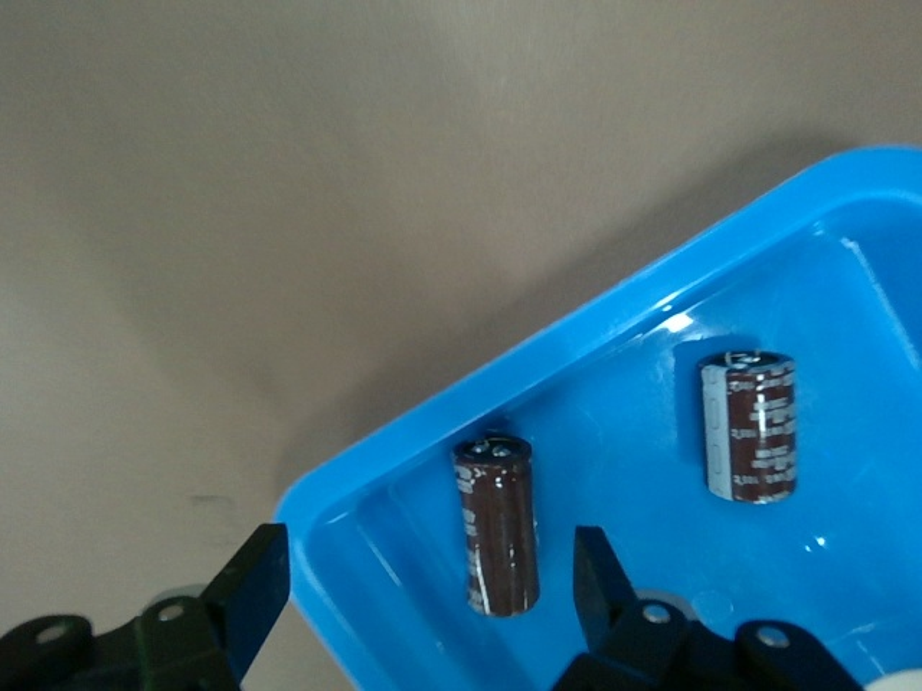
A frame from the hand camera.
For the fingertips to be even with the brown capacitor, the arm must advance 3.3 centimetres.
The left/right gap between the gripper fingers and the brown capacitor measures 2.2 centimetres right.
